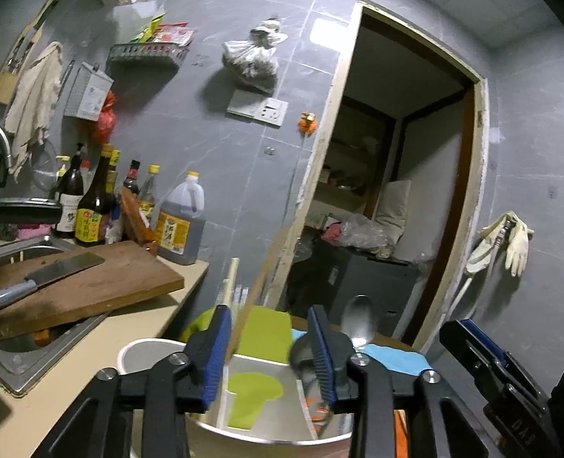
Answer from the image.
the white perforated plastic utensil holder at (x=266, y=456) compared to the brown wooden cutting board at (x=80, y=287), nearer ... The white perforated plastic utensil holder
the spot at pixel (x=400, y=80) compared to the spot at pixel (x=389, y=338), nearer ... The spot at pixel (x=389, y=338)
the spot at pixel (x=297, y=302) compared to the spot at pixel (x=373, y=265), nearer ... The spot at pixel (x=373, y=265)
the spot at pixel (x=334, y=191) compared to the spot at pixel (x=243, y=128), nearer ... The spot at pixel (x=243, y=128)
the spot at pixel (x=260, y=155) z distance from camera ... 0.72 meters
